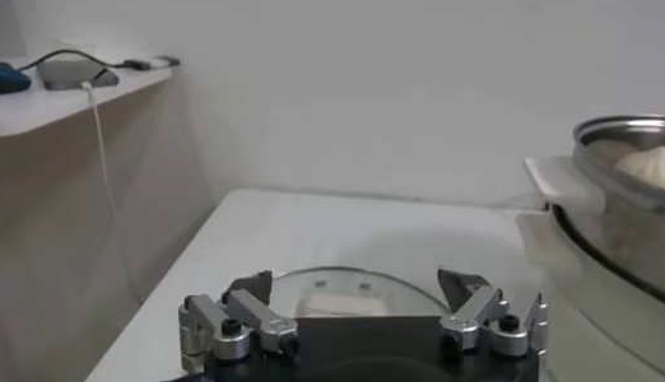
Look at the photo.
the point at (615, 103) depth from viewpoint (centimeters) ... 64
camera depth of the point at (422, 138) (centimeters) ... 70
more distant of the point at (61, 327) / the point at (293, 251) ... point at (61, 327)
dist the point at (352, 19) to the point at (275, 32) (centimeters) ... 12
